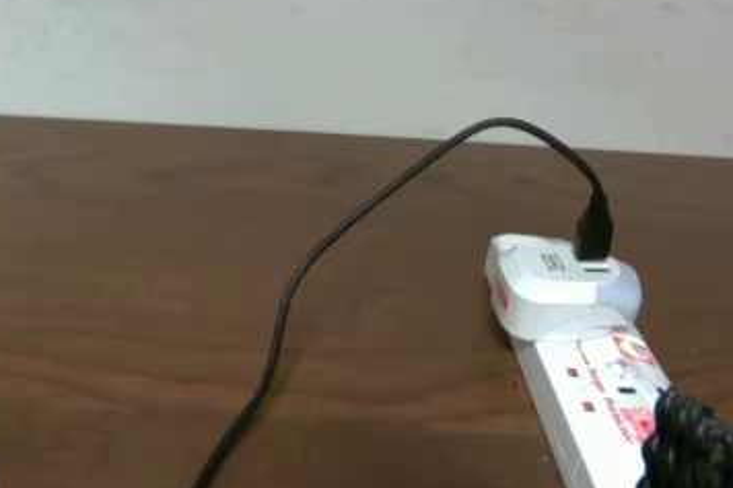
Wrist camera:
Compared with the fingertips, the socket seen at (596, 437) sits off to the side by 12.5 centimetres to the right.
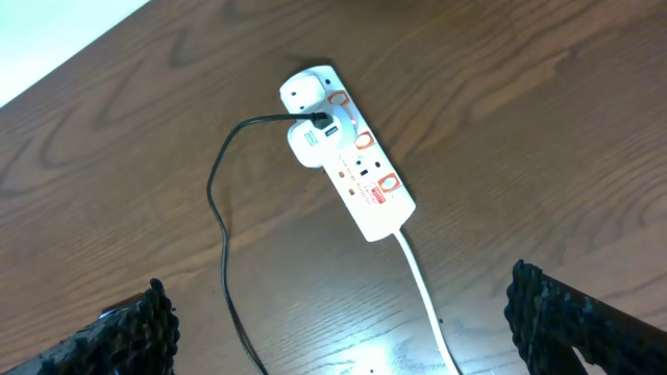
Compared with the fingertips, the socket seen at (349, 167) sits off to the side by 1.9 centimetres to the right.
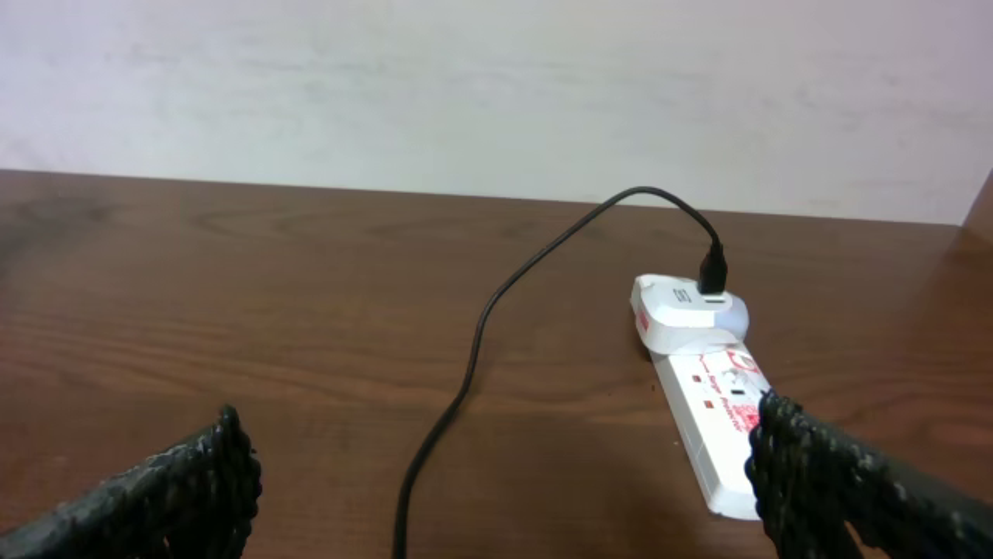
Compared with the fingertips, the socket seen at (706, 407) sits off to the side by 12.6 centimetres to the right.
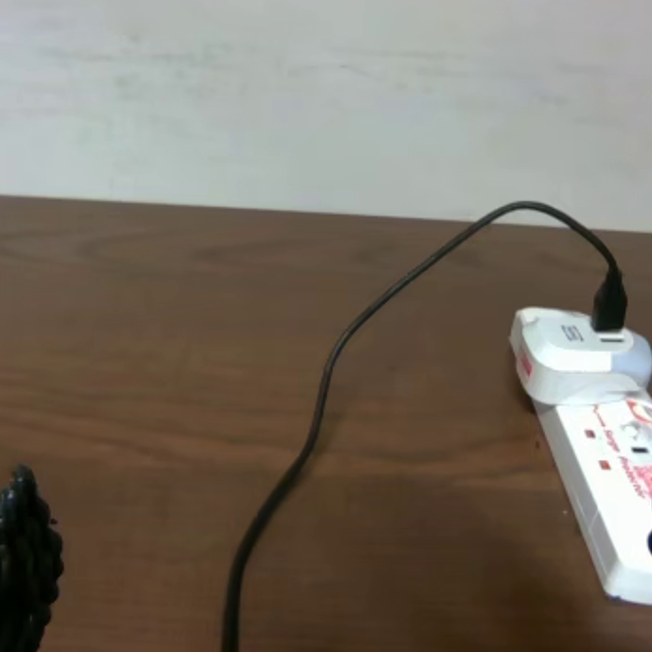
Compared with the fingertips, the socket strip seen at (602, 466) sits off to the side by 12.7 centimetres to the right.
